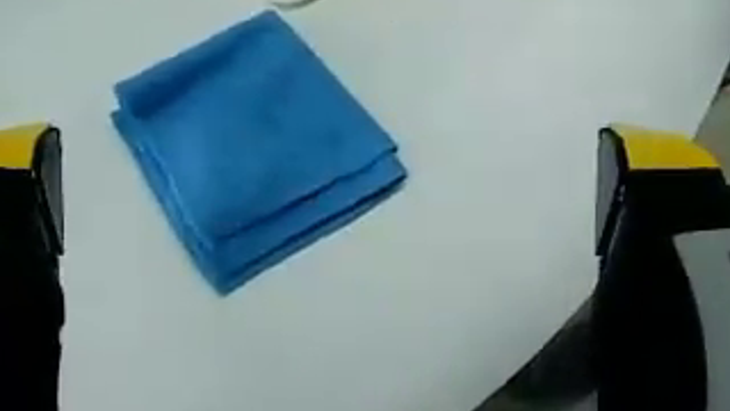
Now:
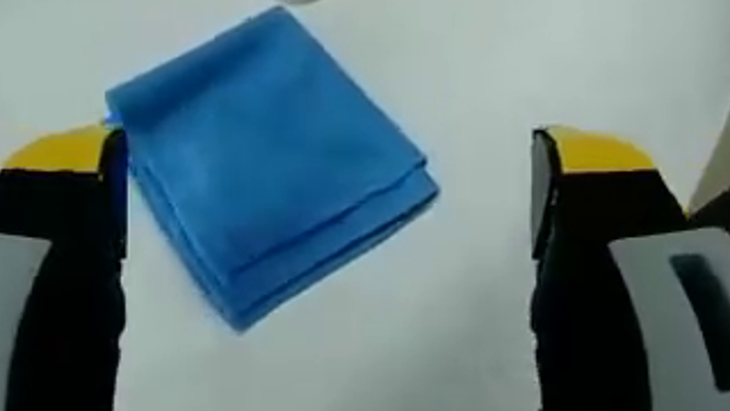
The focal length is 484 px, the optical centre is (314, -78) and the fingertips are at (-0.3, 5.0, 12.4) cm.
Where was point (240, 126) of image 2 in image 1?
[230, 116]
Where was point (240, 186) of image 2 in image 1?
[228, 167]
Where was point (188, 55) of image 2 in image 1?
[185, 54]
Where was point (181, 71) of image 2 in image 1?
[178, 68]
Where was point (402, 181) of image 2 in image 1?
[372, 165]
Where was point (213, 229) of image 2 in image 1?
[203, 204]
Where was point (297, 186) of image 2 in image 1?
[277, 168]
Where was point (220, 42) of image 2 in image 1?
[214, 42]
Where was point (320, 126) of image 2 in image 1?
[300, 116]
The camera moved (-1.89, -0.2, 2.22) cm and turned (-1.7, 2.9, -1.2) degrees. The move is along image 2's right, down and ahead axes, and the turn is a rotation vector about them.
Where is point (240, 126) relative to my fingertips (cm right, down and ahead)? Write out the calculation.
In image 1: (230, 116)
Lens distortion: large, but it mostly cancels out here
Corrected for the turn = (230, 116) rotated by (1.7, -2.9, 1.2) degrees = (202, 99)
Disparity in x = 202 - 240 = -38 px
Pixels from centre = 202 - 314 = -112 px
Depth = (focal length * move right - pixels from centre * move ahead) / disparity = (484 * (-1.89) - (-112) * 2.22) / (-38) = (-914.76 - (-248.64)) / (-38) = -666.12 / (-38) = 17.5 cm
Right of the camera: about -2.9 cm
Down from the camera: about 7.9 cm
Offset = (right, down, depth) - fingertips = (-2.9, 7.9, 17.5) - (-0.3, 5.0, 12.4) = (-2.6, 2.9, 5.1) cm
Would closing now pinch that exact spot? no
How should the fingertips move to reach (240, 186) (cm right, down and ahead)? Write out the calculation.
In image 1: (228, 167)
Lens distortion: large, but it mostly cancels out here
Corrected for the turn = (228, 167) rotated by (1.7, -2.9, 1.2) degrees = (199, 150)
Disparity in x = 199 - 240 = -41 px
Pixels from centre = 199 - 314 = -115 px
Depth = (focal length * move right - pixels from centre * move ahead) / disparity = (484 * (-1.89) - (-115) * 2.22) / (-41) = (-914.76 - (-255.3)) / (-41) = -659.46 / (-41) = 16.1 cm
Right of the camera: about -2.8 cm
Down from the camera: about 9.9 cm
Offset = (right, down, depth) - fingertips = (-2.8, 9.9, 16.1) - (-0.3, 5.0, 12.4) = (-2.5, 4.9, 3.7) cm
Would closing now pinch that exact spot? no
